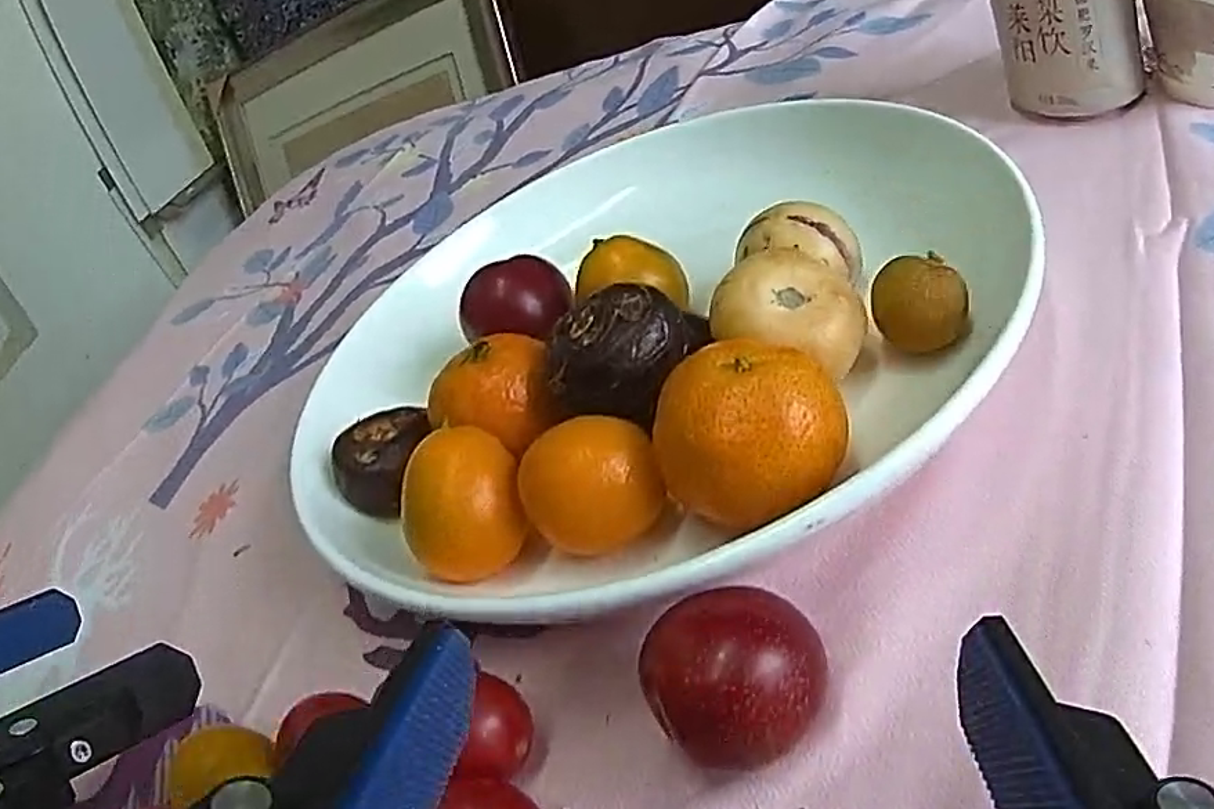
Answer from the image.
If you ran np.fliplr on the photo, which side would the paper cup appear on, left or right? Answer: left
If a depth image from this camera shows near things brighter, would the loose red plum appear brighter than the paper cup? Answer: yes
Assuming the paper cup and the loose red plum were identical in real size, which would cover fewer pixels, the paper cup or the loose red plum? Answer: the paper cup
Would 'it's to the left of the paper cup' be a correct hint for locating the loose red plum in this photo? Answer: yes
